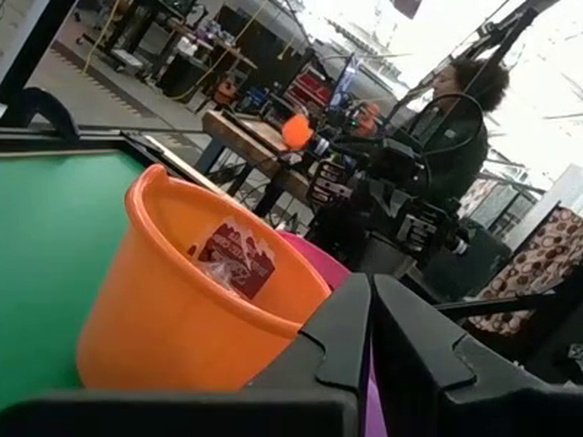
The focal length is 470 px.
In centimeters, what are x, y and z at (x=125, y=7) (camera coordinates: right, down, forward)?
(-176.1, -224.8, 513.2)

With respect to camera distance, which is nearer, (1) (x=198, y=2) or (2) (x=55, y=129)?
(2) (x=55, y=129)

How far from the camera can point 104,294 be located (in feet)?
1.01

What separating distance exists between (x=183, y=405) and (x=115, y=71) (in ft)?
18.58

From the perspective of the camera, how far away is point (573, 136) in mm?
4215

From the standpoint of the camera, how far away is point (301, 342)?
0.07 meters

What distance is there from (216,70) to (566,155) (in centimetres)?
366.1

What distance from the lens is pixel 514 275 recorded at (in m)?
4.17

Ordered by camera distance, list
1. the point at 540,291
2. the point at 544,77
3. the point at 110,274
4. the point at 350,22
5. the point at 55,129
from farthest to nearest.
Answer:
the point at 350,22, the point at 544,77, the point at 540,291, the point at 55,129, the point at 110,274

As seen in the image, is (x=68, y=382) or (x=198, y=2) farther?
(x=198, y=2)

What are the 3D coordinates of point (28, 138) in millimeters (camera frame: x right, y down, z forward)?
(-309, -95, 578)

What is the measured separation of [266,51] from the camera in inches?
194.42

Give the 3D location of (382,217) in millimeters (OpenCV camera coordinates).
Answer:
(121, -1, 611)

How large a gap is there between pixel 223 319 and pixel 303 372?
0.21m

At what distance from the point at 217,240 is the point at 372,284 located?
31.8cm

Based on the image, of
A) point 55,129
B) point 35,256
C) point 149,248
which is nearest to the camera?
point 149,248

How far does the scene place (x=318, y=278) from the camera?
0.38 metres

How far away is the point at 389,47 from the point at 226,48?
5.649ft

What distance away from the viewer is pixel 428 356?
0.218 feet

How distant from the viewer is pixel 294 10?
4788 millimetres

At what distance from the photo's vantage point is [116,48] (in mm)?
5242

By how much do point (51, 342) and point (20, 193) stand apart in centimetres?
20.8

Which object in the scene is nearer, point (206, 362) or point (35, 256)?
point (206, 362)
